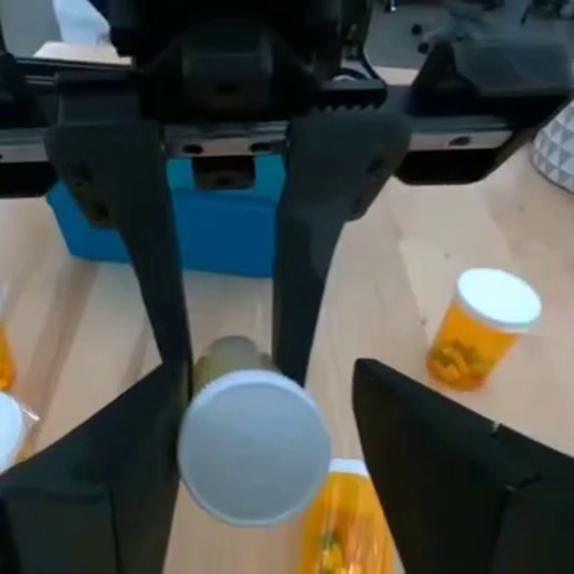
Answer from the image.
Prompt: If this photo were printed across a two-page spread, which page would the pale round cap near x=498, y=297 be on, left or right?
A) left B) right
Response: B) right

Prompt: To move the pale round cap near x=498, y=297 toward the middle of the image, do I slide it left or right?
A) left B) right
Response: A) left

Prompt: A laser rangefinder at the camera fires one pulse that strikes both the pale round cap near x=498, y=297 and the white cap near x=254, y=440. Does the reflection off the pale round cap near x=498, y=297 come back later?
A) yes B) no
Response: A) yes

